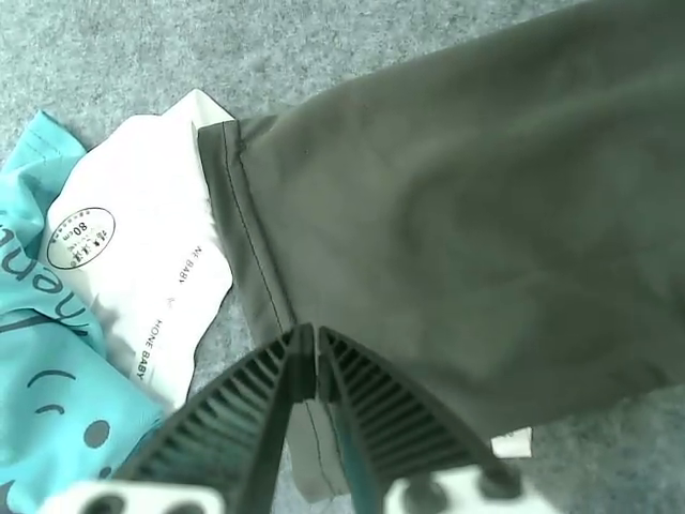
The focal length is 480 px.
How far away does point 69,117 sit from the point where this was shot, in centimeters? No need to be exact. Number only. 24
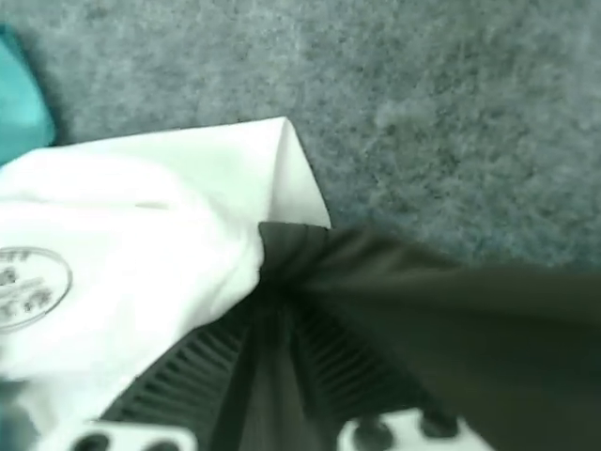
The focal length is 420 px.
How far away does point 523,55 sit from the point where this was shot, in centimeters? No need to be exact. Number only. 12
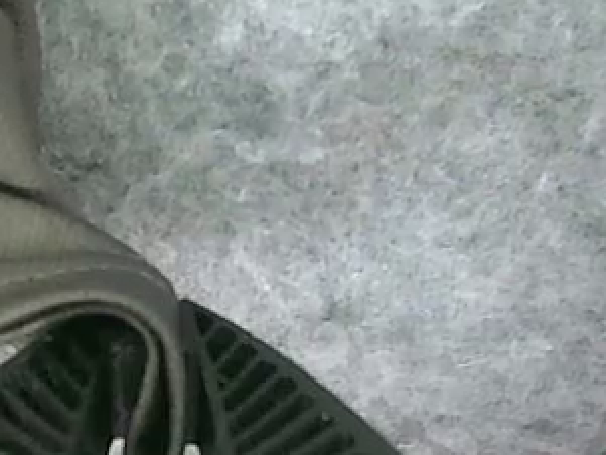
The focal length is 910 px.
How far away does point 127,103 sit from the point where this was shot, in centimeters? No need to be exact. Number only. 17
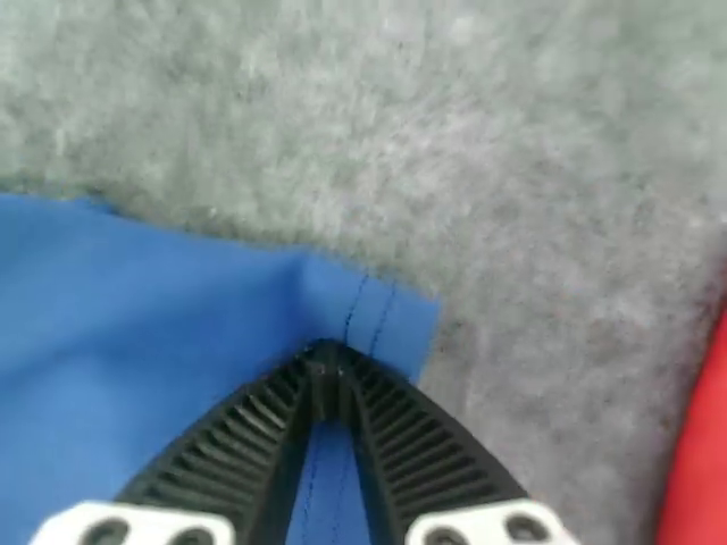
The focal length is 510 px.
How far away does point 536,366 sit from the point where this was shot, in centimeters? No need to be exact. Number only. 13
